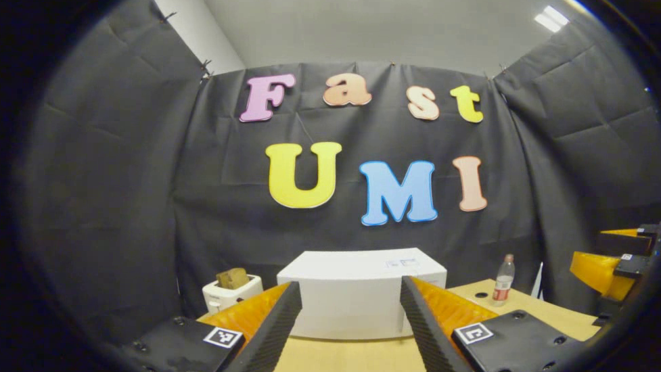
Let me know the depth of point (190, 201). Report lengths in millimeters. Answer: 913
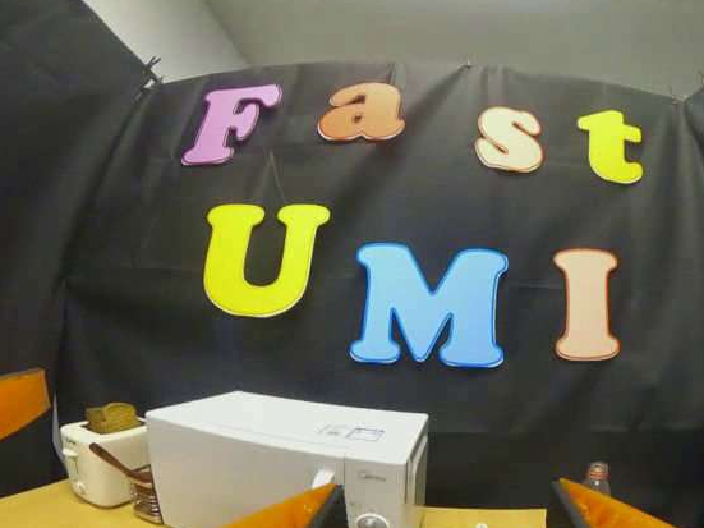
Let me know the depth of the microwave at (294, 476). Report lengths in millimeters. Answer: 453
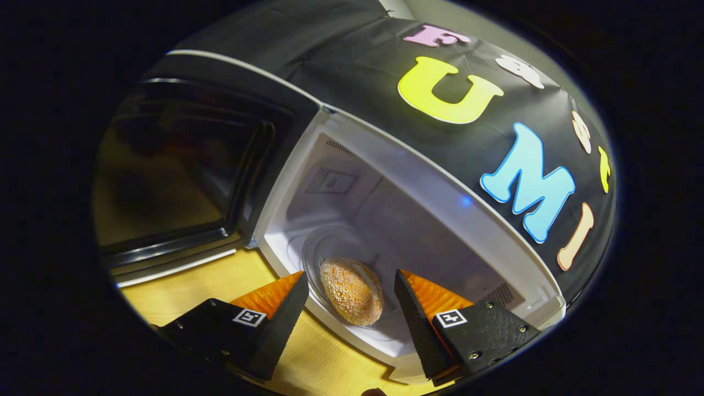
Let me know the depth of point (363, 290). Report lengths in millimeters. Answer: 177
